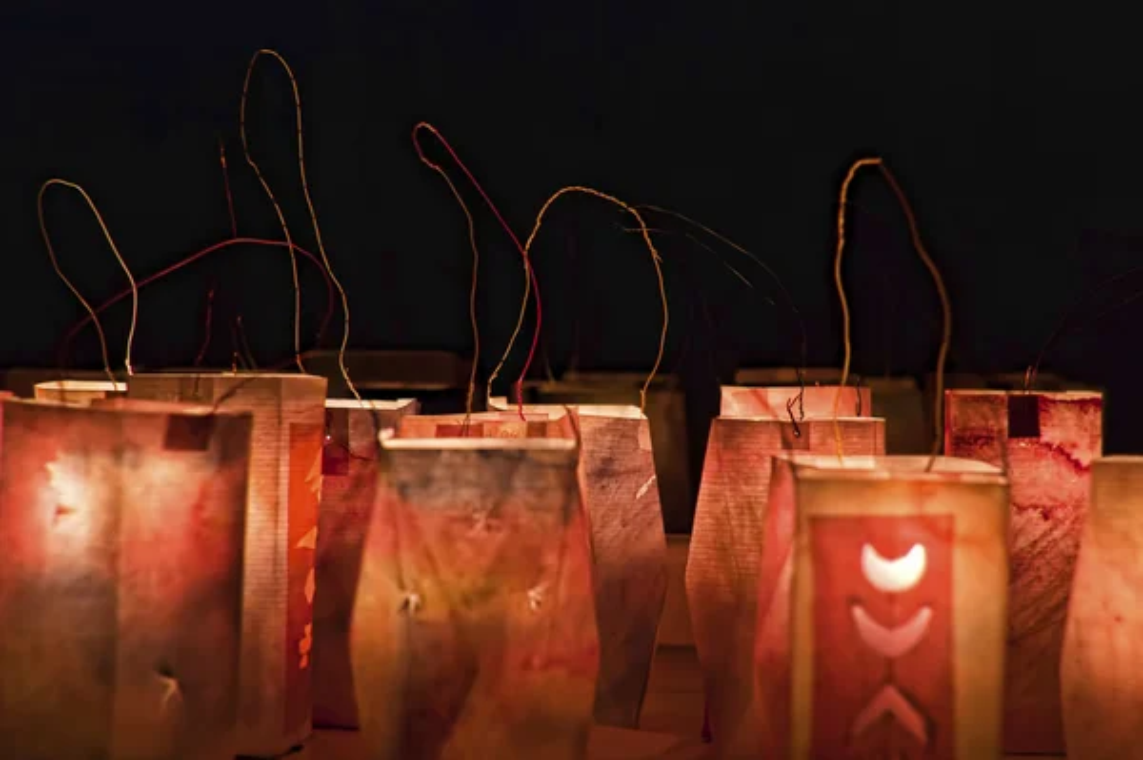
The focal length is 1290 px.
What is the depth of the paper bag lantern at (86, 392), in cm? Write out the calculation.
Opposite edges: (33, 390), (125, 393)
Real size ≈ 17.0 cm
Apparent size = √((125 − 33)² + (393 − 390)²) = 92 px
Distance from the camera = focal length × real size ÷ apparent size = 1290 × 17.0 ÷ 92 = 238.4 cm
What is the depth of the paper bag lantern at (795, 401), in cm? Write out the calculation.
Opposite edges: (719, 403), (870, 403)
Real size ≈ 31.6 cm
Apparent size = 870 − 719 = 151 px
Distance from the camera = focal length × real size ÷ apparent size = 1290 × 31.6 ÷ 151 = 270.0 cm
